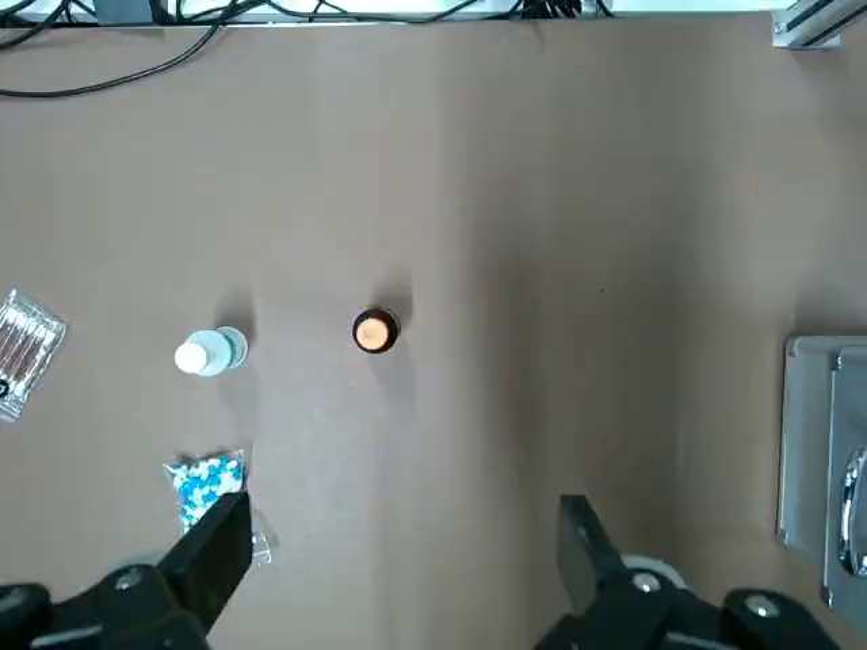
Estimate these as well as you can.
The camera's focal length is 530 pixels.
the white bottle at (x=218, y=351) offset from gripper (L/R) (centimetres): 21.1 to the left
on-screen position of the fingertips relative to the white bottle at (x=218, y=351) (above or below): below
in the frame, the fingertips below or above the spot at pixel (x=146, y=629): above
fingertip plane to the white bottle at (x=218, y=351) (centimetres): 35.6
